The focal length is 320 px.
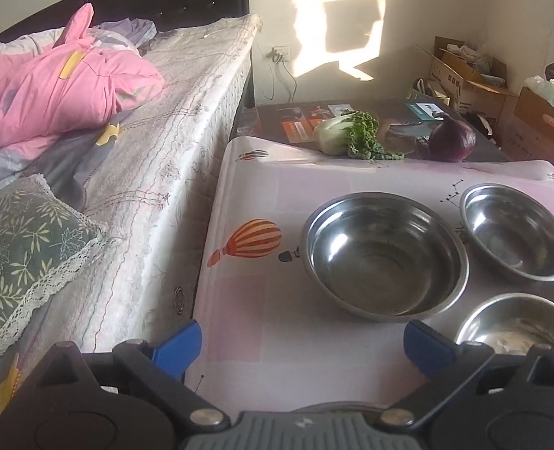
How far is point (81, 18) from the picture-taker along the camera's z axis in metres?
0.571

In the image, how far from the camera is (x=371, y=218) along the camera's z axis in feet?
1.139

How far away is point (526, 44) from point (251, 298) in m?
1.677

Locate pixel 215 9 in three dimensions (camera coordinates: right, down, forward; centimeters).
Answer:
(-33.5, -111.1, 138.2)

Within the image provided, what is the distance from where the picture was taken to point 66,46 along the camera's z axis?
51.5 centimetres

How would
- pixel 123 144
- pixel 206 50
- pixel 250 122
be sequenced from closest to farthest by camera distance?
pixel 123 144 → pixel 250 122 → pixel 206 50

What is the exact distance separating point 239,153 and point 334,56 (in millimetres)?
1382

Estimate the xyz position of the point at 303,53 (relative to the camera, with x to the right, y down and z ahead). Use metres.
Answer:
(0.130, -0.943, 1.598)

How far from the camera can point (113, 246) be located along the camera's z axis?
0.298 metres

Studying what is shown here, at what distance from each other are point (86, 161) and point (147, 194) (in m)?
0.184

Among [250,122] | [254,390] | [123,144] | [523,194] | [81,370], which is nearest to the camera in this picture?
[81,370]

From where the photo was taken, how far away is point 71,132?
552 millimetres

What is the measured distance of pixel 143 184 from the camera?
0.383m

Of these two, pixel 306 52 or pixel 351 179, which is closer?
pixel 351 179

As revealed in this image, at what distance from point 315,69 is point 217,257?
1600 millimetres

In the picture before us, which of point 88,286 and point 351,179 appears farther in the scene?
point 351,179

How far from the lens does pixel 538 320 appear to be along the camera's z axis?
0.241 m

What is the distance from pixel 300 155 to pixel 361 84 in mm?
1420

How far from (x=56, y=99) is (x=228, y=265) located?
0.503m

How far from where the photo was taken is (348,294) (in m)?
0.301

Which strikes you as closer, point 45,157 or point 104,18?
point 45,157

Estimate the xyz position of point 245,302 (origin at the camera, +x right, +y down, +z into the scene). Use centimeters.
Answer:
(-3.1, 7.5, 31.1)

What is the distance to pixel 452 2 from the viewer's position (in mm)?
1271
